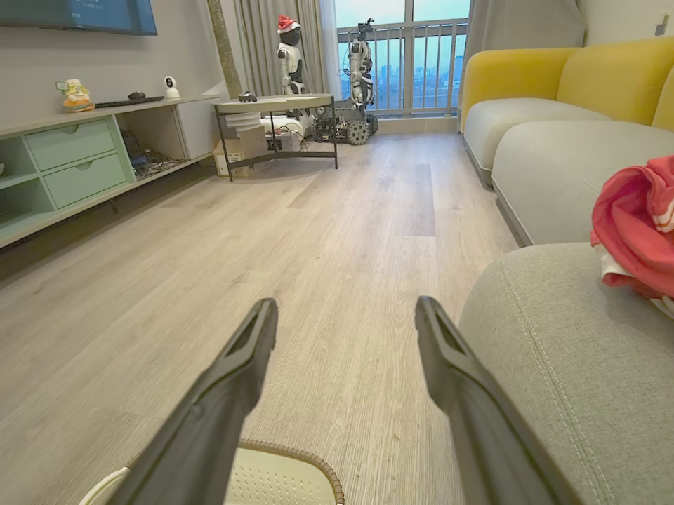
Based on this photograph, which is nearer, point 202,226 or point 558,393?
point 558,393

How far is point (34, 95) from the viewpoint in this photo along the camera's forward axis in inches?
65.02

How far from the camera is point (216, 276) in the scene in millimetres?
1230

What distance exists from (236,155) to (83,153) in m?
0.967

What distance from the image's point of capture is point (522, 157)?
1.224m

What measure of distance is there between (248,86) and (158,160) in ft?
5.837

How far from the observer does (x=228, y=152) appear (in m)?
2.357

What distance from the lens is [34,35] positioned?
164.6 centimetres

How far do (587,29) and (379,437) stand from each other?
3.518 m

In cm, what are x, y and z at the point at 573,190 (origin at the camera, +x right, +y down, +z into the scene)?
(55.8, -14.6, 81.7)

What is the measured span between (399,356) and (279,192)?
1.460 m

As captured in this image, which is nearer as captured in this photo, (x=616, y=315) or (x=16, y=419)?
(x=616, y=315)

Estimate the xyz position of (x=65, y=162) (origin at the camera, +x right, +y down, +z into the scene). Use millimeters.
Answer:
(-1115, -370, 1448)

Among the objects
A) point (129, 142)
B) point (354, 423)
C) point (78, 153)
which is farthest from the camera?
point (129, 142)

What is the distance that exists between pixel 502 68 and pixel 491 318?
8.854 ft

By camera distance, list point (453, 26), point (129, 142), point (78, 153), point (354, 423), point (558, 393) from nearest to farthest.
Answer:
point (558, 393)
point (354, 423)
point (78, 153)
point (129, 142)
point (453, 26)

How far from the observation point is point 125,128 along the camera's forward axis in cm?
219.4

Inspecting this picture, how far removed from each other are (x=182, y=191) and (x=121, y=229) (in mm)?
585

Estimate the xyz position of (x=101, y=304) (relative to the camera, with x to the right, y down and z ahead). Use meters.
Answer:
(-0.756, 0.167, 1.137)

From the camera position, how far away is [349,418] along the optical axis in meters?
0.686

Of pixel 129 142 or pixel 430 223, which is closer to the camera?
pixel 430 223

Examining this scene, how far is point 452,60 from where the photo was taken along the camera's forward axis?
11.628 ft

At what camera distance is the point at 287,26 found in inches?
119.83
